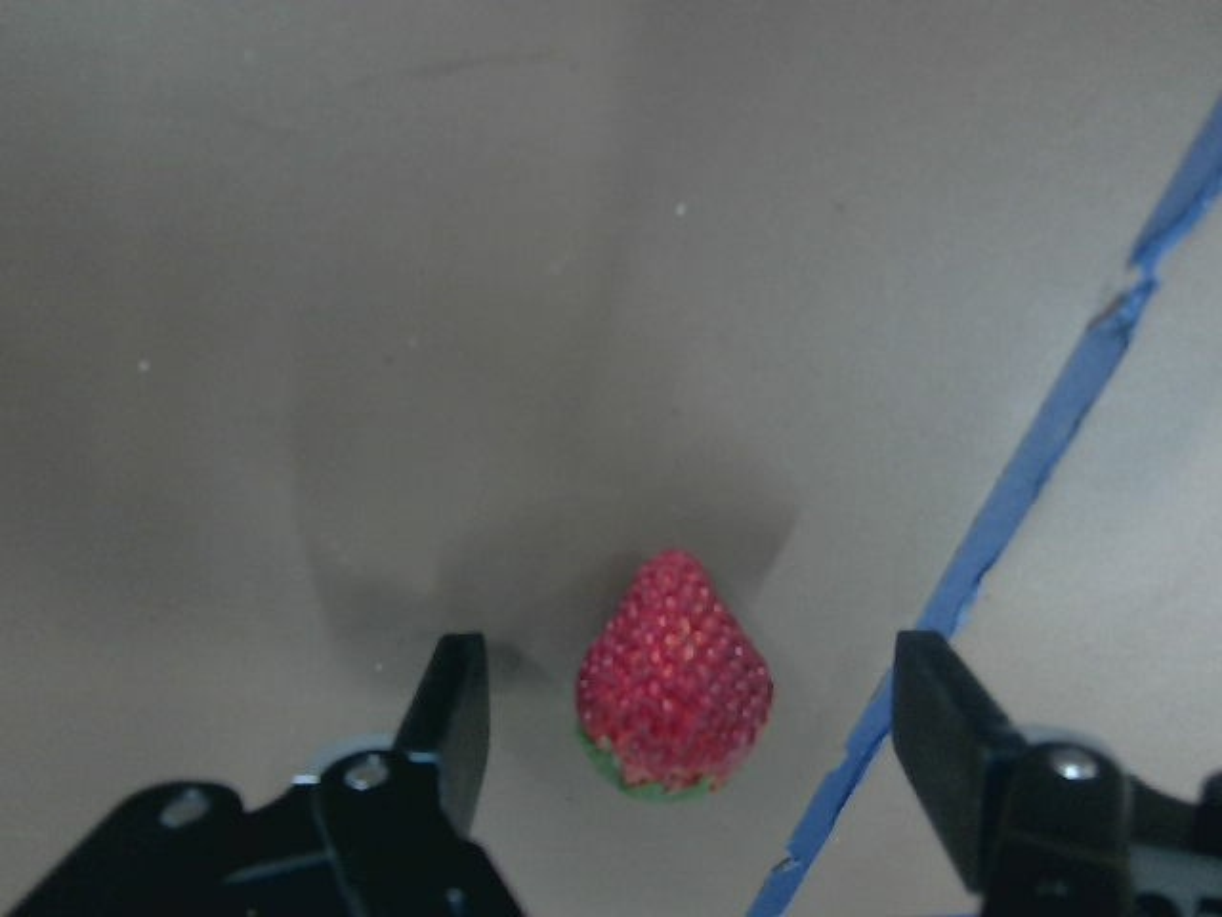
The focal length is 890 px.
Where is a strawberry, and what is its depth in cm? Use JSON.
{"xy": [673, 682], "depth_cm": 13.8}
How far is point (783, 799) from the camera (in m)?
0.191
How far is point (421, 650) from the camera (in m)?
0.148
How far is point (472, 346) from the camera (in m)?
0.122
